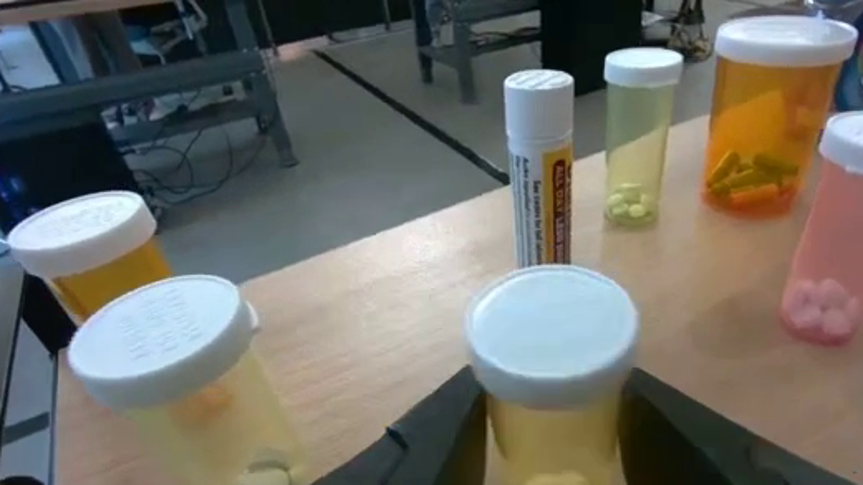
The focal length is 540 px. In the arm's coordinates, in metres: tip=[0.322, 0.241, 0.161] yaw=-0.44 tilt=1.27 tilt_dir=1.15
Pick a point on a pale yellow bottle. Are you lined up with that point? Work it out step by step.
Pale yellow bottle: at (549, 409)
Going straight down, the gripper lands at: (561, 392)
Offset right in the image: about -0.003 m
Offset up in the image: about -0.021 m
Image right, in the arm's axes = (cos(yaw), sin(yaw)) = (cos(-0.44), sin(-0.44)) = (0.905, -0.426)
Image up, in the arm's axes = (-sin(yaw), cos(yaw)) = (0.426, 0.905)
Move = offset right * image right + offset up * image up = -0.003 * (0.905, -0.426) + (-0.021) * (0.426, 0.905) = (-0.012, -0.018) m
Target = tip + move = (0.322, 0.241) + (-0.012, -0.018) = (0.310, 0.223) m
Length of the move = sqrt((-0.012)^2 + (-0.018)^2) = 0.022 m
Lined up (within 0.02 m)? 0.022 >= 0.02, so no
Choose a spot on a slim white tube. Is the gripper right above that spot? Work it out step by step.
Slim white tube: at (539, 163)
Going straight down, the gripper lands at: (561, 392)
Offset right in the image: about -0.002 m
Offset up in the image: about 0.064 m
Image right, in the arm's axes = (cos(yaw), sin(yaw)) = (cos(-0.44), sin(-0.44)) = (0.905, -0.426)
Image up, in the arm's axes = (-sin(yaw), cos(yaw)) = (0.426, 0.905)
Move = offset right * image right + offset up * image up = -0.002 * (0.905, -0.426) + 0.064 * (0.426, 0.905) = (0.025, 0.059) m
Target = tip + move = (0.322, 0.241) + (0.025, 0.059) = (0.347, 0.300) m
Length of the move = sqrt(0.025^2 + 0.059^2) = 0.064 m
Lined up (within 0.02 m)? 0.064 >= 0.02, so no
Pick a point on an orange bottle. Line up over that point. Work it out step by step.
Orange bottle: at (779, 105)
Going straight down, the gripper lands at: (561, 392)
Offset right in the image: about 0.086 m
Offset up in the image: about 0.118 m
Image right, in the arm's axes = (cos(yaw), sin(yaw)) = (cos(-0.44), sin(-0.44)) = (0.905, -0.426)
Image up, in the arm's axes = (-sin(yaw), cos(yaw)) = (0.426, 0.905)
Move = offset right * image right + offset up * image up = 0.086 * (0.905, -0.426) + 0.118 * (0.426, 0.905) = (0.128, 0.070) m
Target = tip + move = (0.322, 0.241) + (0.128, 0.070) = (0.450, 0.311) m
Length of the move = sqrt(0.128^2 + 0.070^2) = 0.146 m
Lined up already (within 0.02 m)? 0.146 >= 0.02, so no
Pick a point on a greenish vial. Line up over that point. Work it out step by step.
Greenish vial: at (643, 131)
Going straight down, the gripper lands at: (561, 392)
Offset right in the image: about 0.039 m
Offset up in the image: about 0.120 m
Image right, in the arm's axes = (cos(yaw), sin(yaw)) = (cos(-0.44), sin(-0.44)) = (0.905, -0.426)
Image up, in the arm's axes = (-sin(yaw), cos(yaw)) = (0.426, 0.905)
Move = offset right * image right + offset up * image up = 0.039 * (0.905, -0.426) + 0.120 * (0.426, 0.905) = (0.086, 0.092) m
Target = tip + move = (0.322, 0.241) + (0.086, 0.092) = (0.408, 0.333) m
Length of the move = sqrt(0.086^2 + 0.092^2) = 0.126 m
Lined up already (within 0.02 m)? 0.126 >= 0.02, so no
